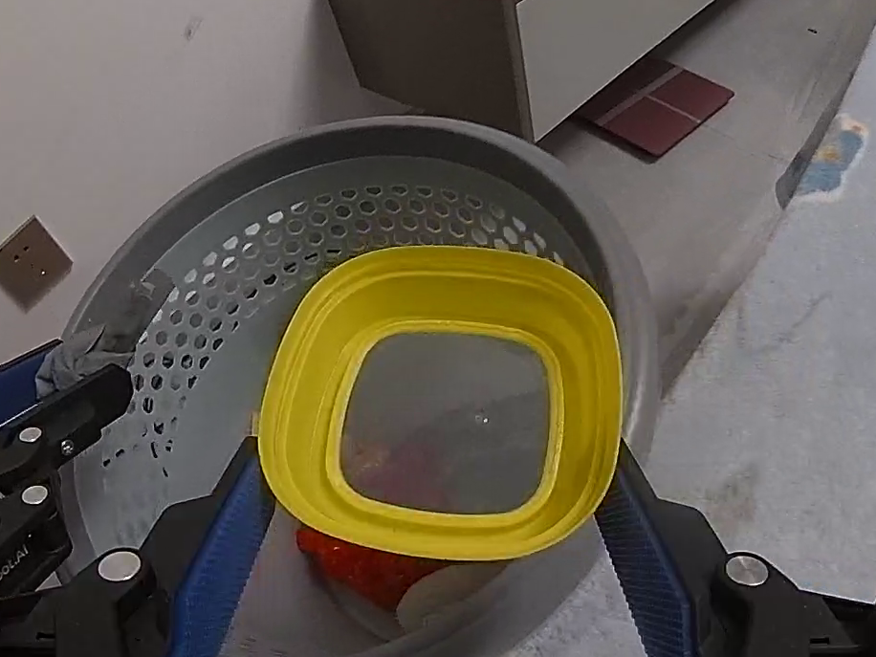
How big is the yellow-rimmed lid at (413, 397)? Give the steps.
Actual size ≈ 7.3 cm
Endpoints: (268, 380), (619, 422)
Apparent size = √((619 - 268)² + (422 - 380)²) = 354 px
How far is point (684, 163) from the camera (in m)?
0.850
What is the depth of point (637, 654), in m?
0.143
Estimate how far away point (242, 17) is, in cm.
64.0
